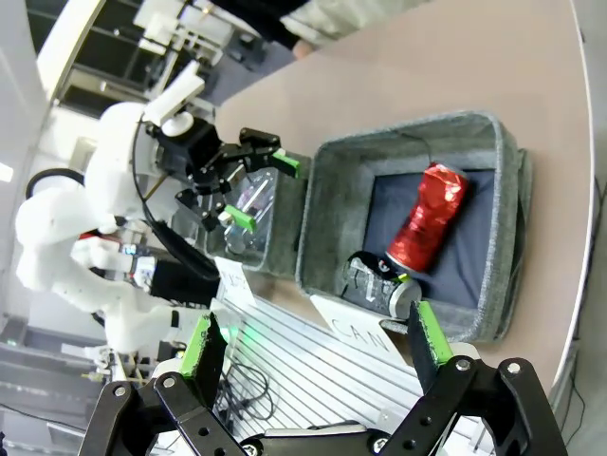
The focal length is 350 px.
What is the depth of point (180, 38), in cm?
449.8
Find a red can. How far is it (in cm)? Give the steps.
Location: (413, 247)
Endpoints: (405, 268), (452, 168)
Span in the image = sqrt((452 - 405)**2 + (268 - 168)**2) = 110 px
Actual span ~ 12.9 cm
Distance = focal length * actual span / span in the image = 350 * 12.9 / 110 = 41.0 cm
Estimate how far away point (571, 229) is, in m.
0.282
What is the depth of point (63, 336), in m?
4.498
